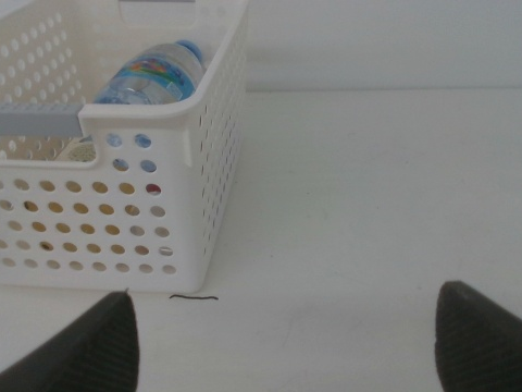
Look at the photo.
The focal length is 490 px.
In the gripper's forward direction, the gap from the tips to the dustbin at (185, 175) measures 14.9 centimeters.
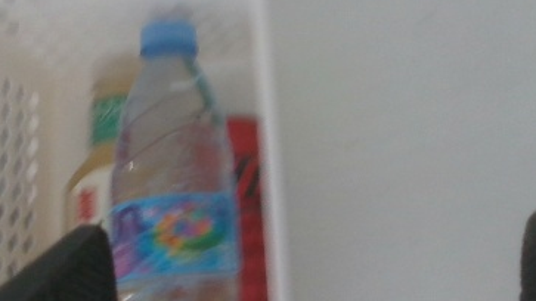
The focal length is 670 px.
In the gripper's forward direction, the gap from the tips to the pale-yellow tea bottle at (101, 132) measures 28.3 centimeters.
